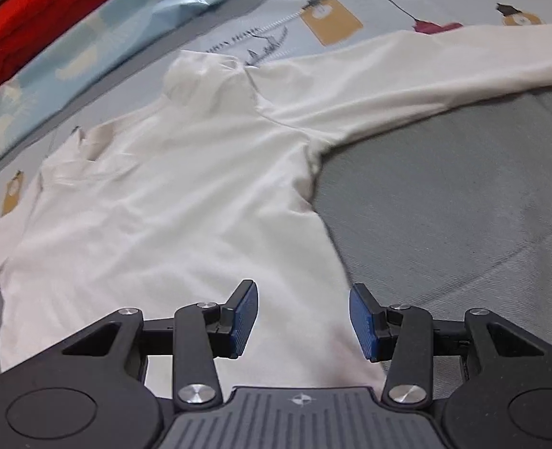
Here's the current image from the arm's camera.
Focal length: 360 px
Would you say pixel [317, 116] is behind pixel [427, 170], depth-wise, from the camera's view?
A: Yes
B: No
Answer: A: Yes
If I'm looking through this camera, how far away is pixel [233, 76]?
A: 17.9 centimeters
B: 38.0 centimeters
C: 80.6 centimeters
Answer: B: 38.0 centimeters
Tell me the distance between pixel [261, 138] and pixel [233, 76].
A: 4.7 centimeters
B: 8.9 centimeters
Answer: B: 8.9 centimeters
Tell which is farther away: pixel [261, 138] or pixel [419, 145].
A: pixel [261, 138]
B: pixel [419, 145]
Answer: A: pixel [261, 138]
